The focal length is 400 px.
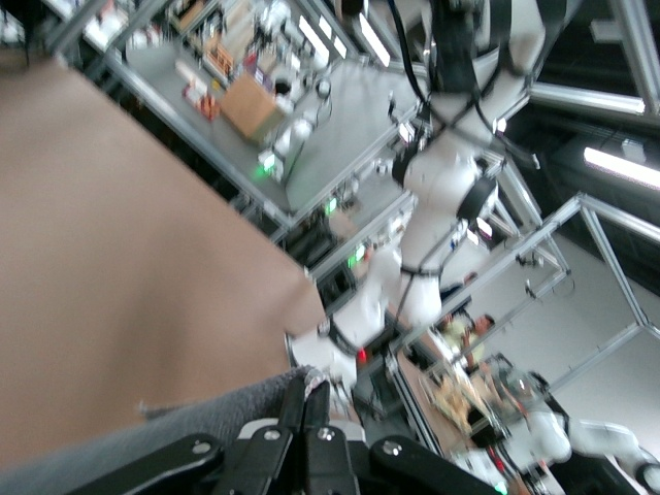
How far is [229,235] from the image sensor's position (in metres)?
1.34

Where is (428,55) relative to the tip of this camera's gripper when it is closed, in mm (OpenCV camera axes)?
(146, -343, 403)

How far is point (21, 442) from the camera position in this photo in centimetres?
41.6

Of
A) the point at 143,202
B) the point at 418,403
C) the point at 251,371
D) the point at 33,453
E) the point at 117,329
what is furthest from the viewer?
the point at 418,403

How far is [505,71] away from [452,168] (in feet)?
0.58

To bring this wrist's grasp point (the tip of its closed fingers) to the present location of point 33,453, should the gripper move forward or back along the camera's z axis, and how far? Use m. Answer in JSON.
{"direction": "forward", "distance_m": 0.253}

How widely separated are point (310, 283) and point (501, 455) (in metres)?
1.08

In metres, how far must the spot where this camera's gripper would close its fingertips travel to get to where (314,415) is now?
0.03

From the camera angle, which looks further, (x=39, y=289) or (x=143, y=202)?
(x=143, y=202)

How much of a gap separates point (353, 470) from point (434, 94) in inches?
24.53

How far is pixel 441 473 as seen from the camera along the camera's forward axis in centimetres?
9.8

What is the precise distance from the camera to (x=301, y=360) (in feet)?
3.52

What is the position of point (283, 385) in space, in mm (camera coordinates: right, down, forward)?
(-21, 55, 165)

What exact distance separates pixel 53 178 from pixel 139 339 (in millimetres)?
390

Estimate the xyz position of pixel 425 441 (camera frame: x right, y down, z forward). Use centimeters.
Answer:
(38.4, 79.2, 165.6)

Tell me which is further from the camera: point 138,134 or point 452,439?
point 452,439

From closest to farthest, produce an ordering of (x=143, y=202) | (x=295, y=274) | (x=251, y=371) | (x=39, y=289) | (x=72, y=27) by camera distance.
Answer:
(x=39, y=289) → (x=251, y=371) → (x=143, y=202) → (x=72, y=27) → (x=295, y=274)

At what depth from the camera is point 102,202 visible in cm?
86.3

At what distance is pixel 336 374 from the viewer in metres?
1.08

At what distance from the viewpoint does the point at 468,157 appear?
0.68 metres

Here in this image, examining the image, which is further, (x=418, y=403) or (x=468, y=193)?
(x=418, y=403)

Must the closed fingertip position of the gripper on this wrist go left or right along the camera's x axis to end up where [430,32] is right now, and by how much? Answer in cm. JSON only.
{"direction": "right", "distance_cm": 14.2}

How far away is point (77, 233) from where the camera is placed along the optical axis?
72.4cm

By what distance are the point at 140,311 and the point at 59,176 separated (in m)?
0.35

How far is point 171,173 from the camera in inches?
52.06

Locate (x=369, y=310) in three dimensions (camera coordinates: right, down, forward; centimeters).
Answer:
(9.5, 15.3, 104.1)

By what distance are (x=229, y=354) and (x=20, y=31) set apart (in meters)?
1.06
